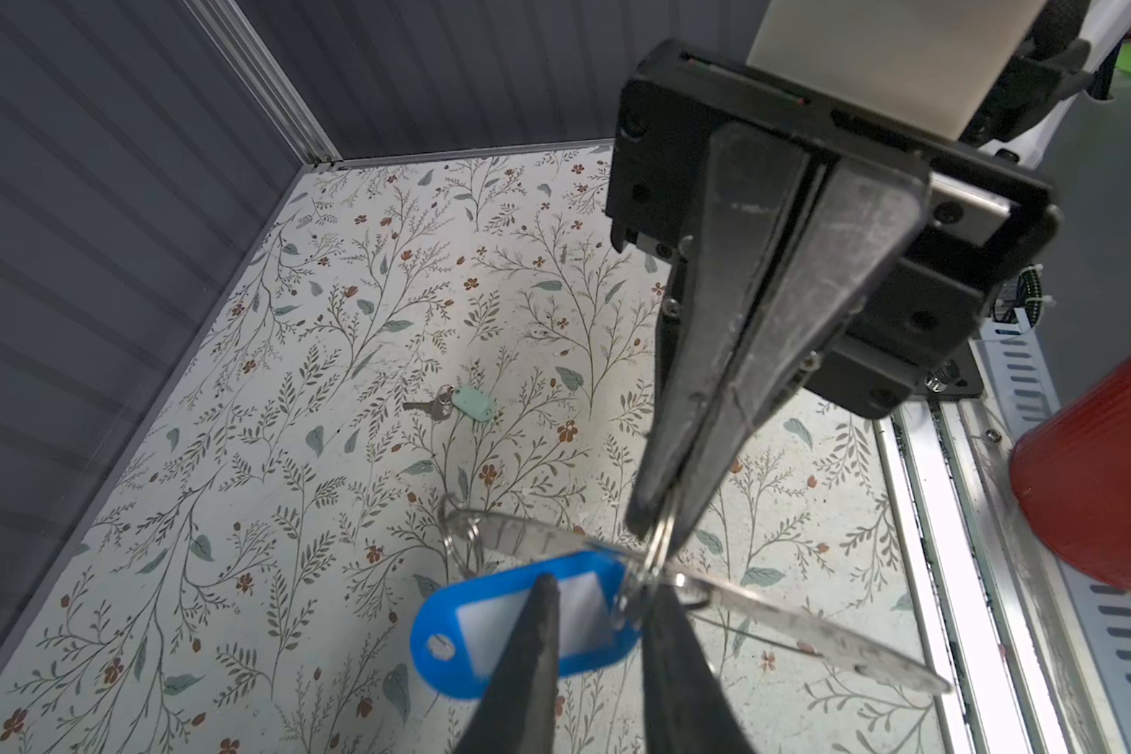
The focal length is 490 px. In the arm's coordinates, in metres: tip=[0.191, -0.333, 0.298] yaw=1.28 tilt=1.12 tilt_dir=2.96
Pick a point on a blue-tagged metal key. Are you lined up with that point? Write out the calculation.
Blue-tagged metal key: at (486, 629)
Spot straight below the gripper: (592, 602)
Gap right in the image ≈ -0.020 m
Gap up in the image ≈ -0.004 m
Image right, in the arm's axes = (cos(yaw), sin(yaw)) = (cos(1.28), sin(1.28)) = (0.287, 0.958)
Image up, in the arm's axes = (-sin(yaw), cos(yaw)) = (-0.958, 0.287)
Move = gap right · image right + gap up · image up = -0.020 · (0.287, 0.958) + (-0.004) · (-0.958, 0.287) = (-0.002, -0.020) m
Target = tip + move = (0.191, -0.333) + (-0.002, -0.020) = (0.189, -0.353) m
Distance to move = √((-0.002)² + (-0.020)²) = 0.02010 m
Lined up (within 0.02 m)? 0.02010 ≥ 0.02, so no
